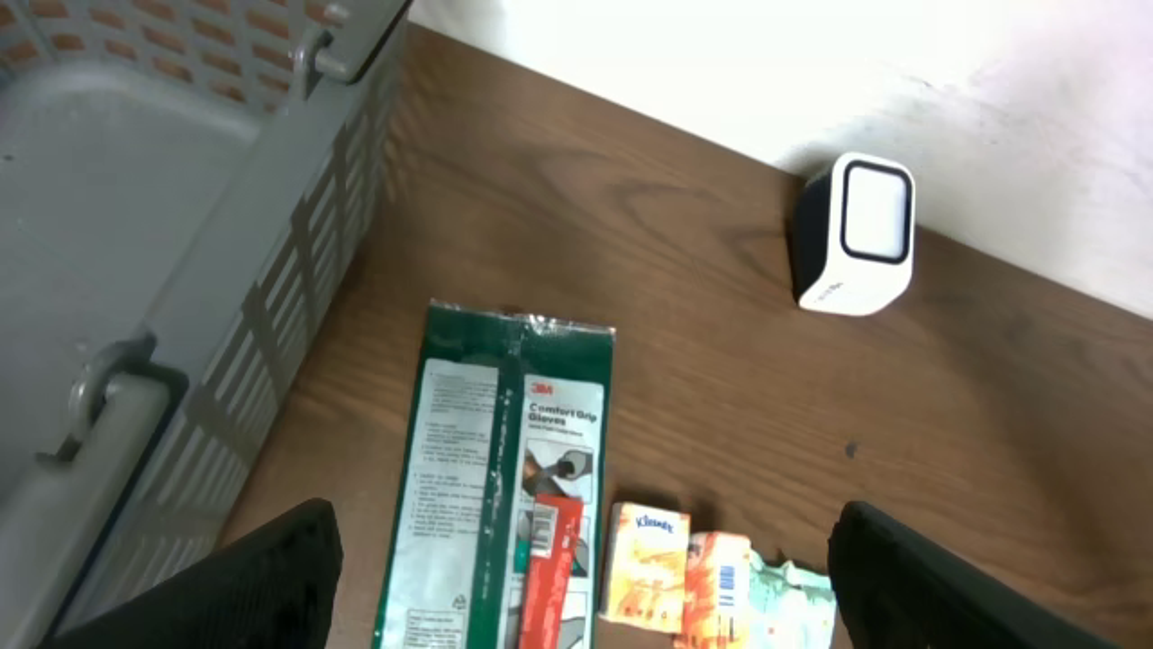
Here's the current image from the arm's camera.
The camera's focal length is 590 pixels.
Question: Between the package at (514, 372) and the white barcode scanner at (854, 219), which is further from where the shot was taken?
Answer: Of the white barcode scanner at (854, 219) and the package at (514, 372), the camera is farther from the white barcode scanner.

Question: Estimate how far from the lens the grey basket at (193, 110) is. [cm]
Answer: Along the camera's viewing axis, the grey basket at (193, 110) is 41 cm out.

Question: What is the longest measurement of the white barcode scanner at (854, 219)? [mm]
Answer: The object referred to as the white barcode scanner at (854, 219) is roughly 140 mm long.

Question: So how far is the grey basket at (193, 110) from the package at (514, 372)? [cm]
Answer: The direct distance between the grey basket at (193, 110) and the package at (514, 372) works out to 29 cm.

